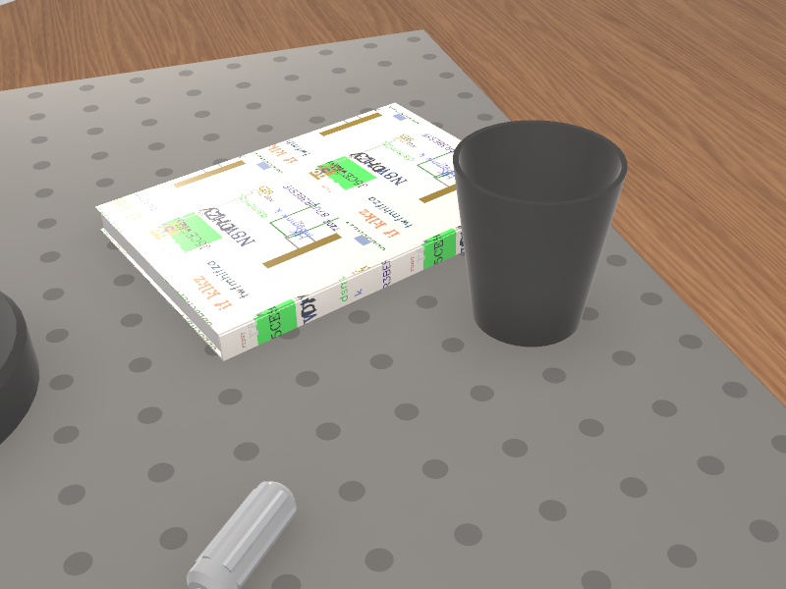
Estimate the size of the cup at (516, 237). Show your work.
Real size: about 11.9 cm
Opposite edges: (487, 334), (552, 121)
Size in the image = sqrt((552 - 487)^2 + (334 - 121)^2) = 223 px
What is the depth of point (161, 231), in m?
0.58
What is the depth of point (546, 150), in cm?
52.4
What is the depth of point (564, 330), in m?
0.52
